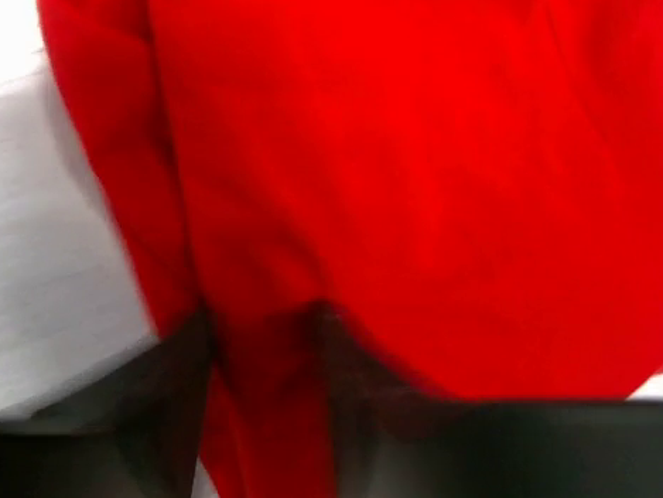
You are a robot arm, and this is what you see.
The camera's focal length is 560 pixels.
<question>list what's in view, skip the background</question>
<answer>red cloth, dark gripper fingers</answer>
<question>Which lies at a shorter distance from the camera: the point at x=188, y=252 or the point at x=529, y=236? Answer in a sentence.</question>
<answer>Pretty sure it's the point at x=188, y=252.</answer>
<question>how far away is the folded t-shirt at x=438, y=146 from the camera in this shot
A rough figure will do. Tell me briefly.</question>
<answer>Roughly 16 centimetres.</answer>
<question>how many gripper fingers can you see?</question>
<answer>There are two gripper fingers in view.</answer>
<question>Please tell me the depth of the point at x=660, y=31 as seen from the camera. A rough figure will do. Tell me briefly.</question>
<answer>About 19 centimetres from the camera.</answer>
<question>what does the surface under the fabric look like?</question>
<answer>white or light grey</answer>
<question>Looking at this photo, what's the depth of the point at x=626, y=79? A rough figure will do. Tell me briefly.</question>
<answer>Approximately 19 centimetres.</answer>
